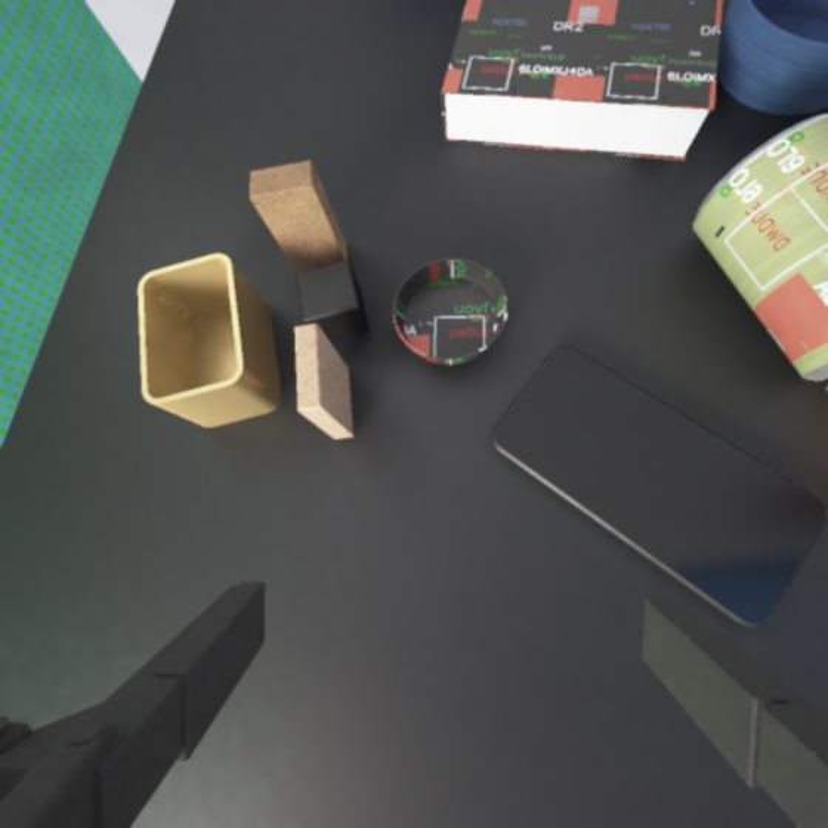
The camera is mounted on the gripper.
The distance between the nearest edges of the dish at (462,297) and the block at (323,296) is 1.8 cm.
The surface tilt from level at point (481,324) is 0°.
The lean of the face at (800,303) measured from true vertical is 15°.
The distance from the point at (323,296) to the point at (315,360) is 6.0 cm.
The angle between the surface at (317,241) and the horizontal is 90°.
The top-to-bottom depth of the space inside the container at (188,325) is 4.7 cm.
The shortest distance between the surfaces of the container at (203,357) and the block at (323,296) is 3.0 cm.
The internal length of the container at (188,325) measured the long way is 7.8 cm.
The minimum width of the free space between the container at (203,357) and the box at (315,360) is 3.3 cm.
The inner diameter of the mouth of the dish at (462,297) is 6.5 cm.
